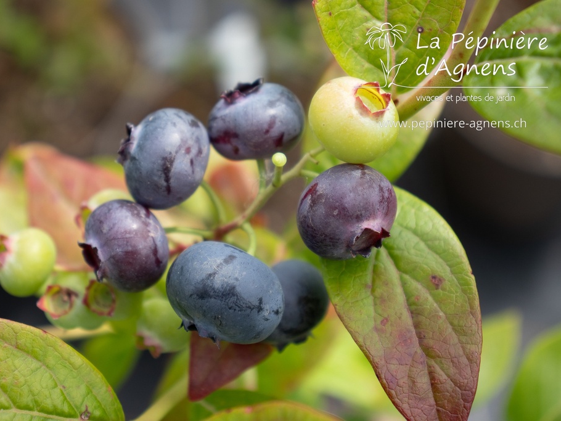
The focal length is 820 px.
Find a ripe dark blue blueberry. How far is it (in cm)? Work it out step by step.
Position in the image: (224, 293)
Endpoints: (171, 266), (278, 320)
Apparent size = sqrt((278 - 171)**2 + (320 - 266)**2) = 120 px
Actual size ~ 1.5 cm
Distance from the camera = focal length * actual size / apparent size = 820 * 1.5 / 120 = 10.2 cm
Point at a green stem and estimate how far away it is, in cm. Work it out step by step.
Position in the image: (267, 194)
Endpoints: (216, 237), (321, 147)
Apparent size = sqrt((321 - 216)**2 + (237 - 147)**2) = 138 px
Actual size ~ 2.0 cm
Distance from the camera = focal length * actual size / apparent size = 820 * 2.0 / 138 = 11.9 cm
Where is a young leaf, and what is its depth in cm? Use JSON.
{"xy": [45, 196], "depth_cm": 15.4}
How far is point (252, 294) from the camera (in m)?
0.102
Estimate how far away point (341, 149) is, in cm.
10.4
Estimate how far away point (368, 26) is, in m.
0.111
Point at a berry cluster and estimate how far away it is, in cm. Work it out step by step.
Position in the image: (211, 262)
Endpoints: (15, 293), (384, 148)
Apparent size = sqrt((384 - 15)**2 + (293 - 148)**2) = 396 px
Actual size ~ 5.3 cm
Distance from the camera = focal length * actual size / apparent size = 820 * 5.3 / 396 = 11.0 cm
